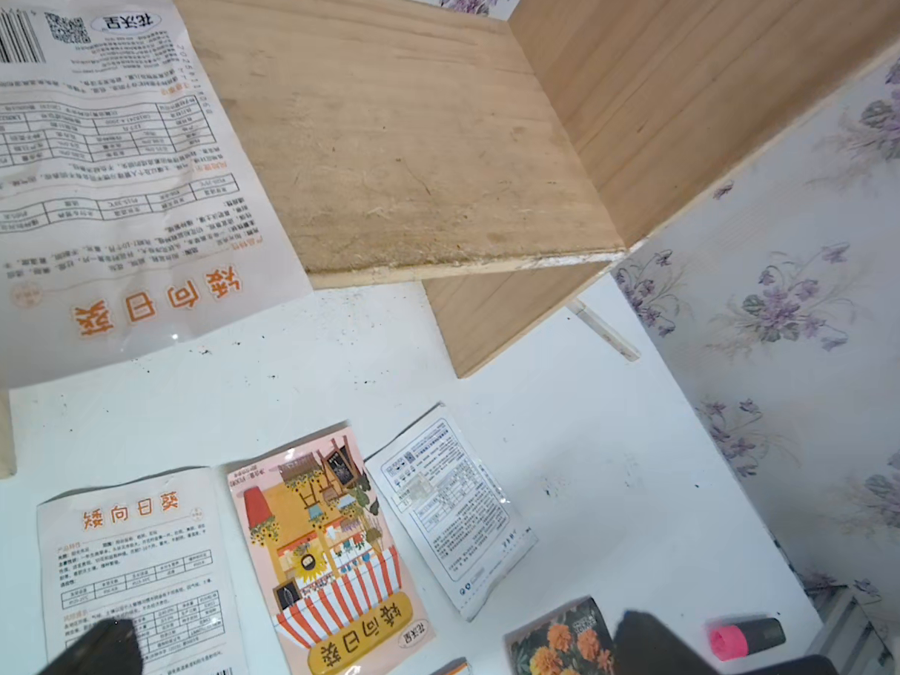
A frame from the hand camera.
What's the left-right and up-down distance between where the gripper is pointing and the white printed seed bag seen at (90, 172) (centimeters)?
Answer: 11.3 left, 6.0 up
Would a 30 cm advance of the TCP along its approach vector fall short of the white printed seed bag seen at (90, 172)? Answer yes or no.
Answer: No.
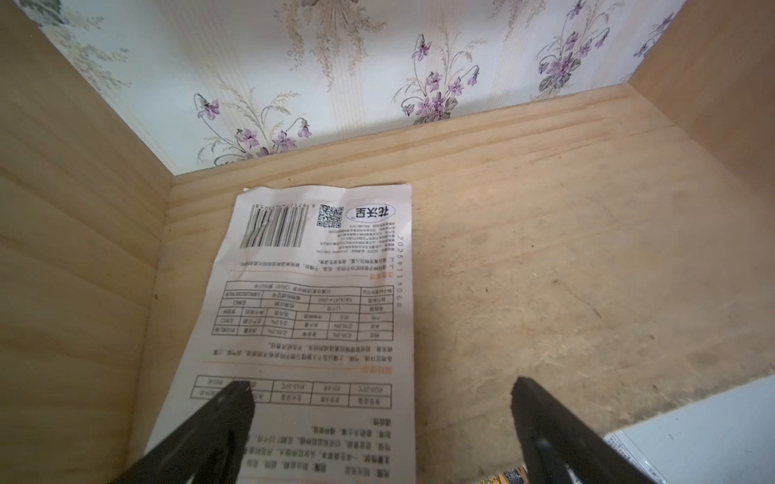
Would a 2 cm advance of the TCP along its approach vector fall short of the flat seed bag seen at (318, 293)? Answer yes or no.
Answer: Yes.
